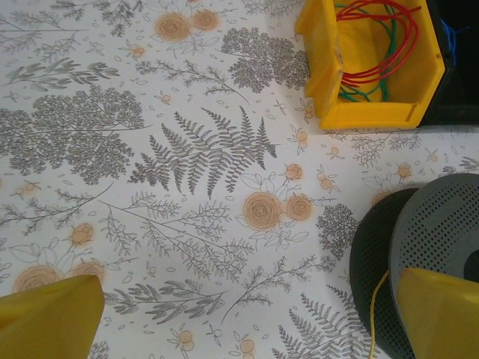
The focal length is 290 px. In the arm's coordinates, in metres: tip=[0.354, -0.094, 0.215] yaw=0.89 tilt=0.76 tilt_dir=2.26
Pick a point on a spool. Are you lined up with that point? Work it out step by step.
Spool: at (441, 232)
Spot straight below the gripper: (208, 274)
Offset right in the image ≈ 0.204 m
Offset up in the image ≈ 0.034 m
Image right, in the arm's axes = (cos(yaw), sin(yaw)) = (cos(0.89), sin(0.89)) = (0.629, 0.777)
Image up, in the arm's axes = (-sin(yaw), cos(yaw)) = (-0.777, 0.629)
Move = offset right · image right + offset up · image up = 0.204 · (0.629, 0.777) + 0.034 · (-0.777, 0.629) = (0.102, 0.180) m
New position = tip + move = (0.354, -0.094) + (0.102, 0.180) = (0.456, 0.086) m
Distance to move = √(0.102² + 0.180²) = 0.207 m
Lined up (within 0.02 m)? 0.207 ≥ 0.02, so no
